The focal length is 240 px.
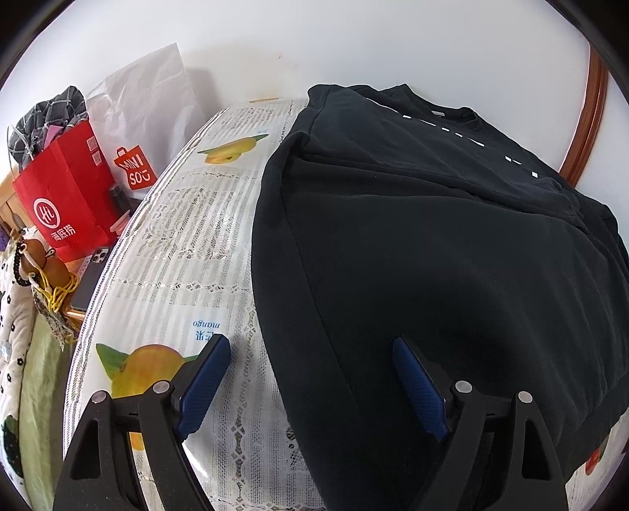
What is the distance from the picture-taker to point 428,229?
5.69 inches

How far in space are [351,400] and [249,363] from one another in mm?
54

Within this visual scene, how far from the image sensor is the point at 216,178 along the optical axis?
0.207 m

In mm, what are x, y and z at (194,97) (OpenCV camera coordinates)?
(-221, -333, 325)

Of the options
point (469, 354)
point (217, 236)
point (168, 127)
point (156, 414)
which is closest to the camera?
point (156, 414)

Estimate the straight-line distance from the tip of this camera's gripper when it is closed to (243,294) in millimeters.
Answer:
47

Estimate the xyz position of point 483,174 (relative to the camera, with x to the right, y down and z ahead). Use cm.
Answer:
(20.0, -11.5, 21.1)

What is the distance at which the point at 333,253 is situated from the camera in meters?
0.138

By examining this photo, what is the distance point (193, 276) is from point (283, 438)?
0.111m

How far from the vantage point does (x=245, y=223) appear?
17.1cm

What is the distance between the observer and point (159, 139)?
31.9cm

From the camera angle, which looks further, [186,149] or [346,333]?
[186,149]

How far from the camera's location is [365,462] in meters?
0.078

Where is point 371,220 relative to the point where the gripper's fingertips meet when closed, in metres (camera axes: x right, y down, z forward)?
(0.039, -0.070, 0.020)

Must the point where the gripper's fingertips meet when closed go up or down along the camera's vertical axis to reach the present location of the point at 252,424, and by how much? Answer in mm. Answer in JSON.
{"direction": "down", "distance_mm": 35}

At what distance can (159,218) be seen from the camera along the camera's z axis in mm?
176

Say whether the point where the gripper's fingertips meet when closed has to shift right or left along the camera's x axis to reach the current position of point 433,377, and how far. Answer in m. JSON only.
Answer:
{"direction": "right", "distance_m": 0.045}

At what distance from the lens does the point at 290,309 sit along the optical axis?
0.118m

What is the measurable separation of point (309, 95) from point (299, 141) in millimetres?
234

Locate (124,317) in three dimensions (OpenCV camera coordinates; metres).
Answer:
(-0.123, 0.028, 0.122)

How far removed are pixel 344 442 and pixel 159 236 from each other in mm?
186

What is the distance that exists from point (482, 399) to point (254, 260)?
0.433ft

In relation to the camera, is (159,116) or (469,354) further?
(159,116)

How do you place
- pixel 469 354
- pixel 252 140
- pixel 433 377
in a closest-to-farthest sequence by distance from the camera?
1. pixel 433 377
2. pixel 469 354
3. pixel 252 140

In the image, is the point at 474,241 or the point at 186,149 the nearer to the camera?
the point at 474,241

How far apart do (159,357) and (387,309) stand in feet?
0.419

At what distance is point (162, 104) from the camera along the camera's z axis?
0.921 ft
